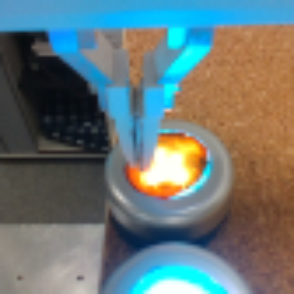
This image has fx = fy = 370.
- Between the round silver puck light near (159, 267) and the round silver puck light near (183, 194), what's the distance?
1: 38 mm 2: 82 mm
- 1
